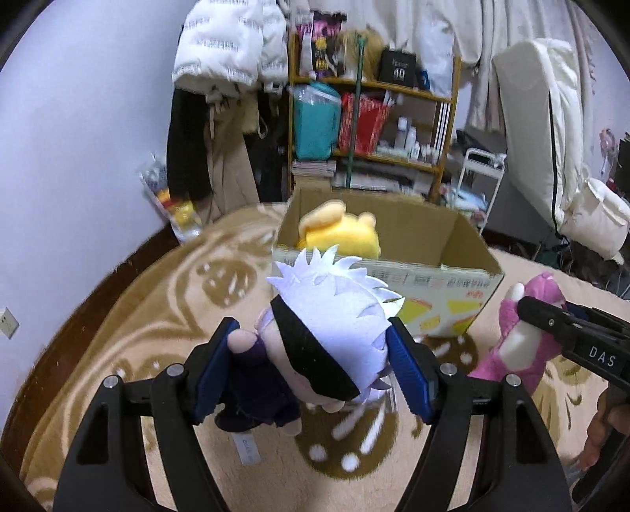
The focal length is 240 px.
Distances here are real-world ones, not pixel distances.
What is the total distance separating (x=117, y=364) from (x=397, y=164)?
3.806 feet

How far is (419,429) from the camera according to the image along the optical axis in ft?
0.597

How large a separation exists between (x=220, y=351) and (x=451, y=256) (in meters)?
0.343

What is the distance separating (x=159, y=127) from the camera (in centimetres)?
83.5

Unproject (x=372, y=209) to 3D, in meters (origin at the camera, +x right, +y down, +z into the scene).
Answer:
(0.084, -0.066, 0.324)

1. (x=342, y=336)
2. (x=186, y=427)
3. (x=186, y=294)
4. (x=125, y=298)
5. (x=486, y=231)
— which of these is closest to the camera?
(x=186, y=427)

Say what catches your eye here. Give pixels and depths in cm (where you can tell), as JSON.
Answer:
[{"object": "pink bear", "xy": [516, 342]}, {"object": "yellow plush", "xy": [338, 232], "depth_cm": 19.2}, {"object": "cluttered wooden shelf", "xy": [370, 130], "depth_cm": 88.6}, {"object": "open cardboard box", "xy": [465, 252], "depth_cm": 28.6}, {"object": "white-haired doll", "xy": [335, 315], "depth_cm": 9.9}]

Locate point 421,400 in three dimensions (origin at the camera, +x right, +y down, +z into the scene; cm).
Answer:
(3.6, 4.7, 6.4)

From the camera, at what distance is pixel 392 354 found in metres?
0.097

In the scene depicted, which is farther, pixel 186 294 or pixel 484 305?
pixel 186 294

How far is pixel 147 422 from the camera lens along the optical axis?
165 millimetres

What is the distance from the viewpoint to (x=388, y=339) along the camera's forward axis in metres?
0.103

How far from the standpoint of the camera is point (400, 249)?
0.357 metres

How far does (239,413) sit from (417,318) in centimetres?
21.1

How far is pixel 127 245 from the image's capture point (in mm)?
883

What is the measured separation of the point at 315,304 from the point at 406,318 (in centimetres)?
18.1

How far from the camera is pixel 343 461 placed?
6.34 inches

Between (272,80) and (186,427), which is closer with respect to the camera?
(186,427)
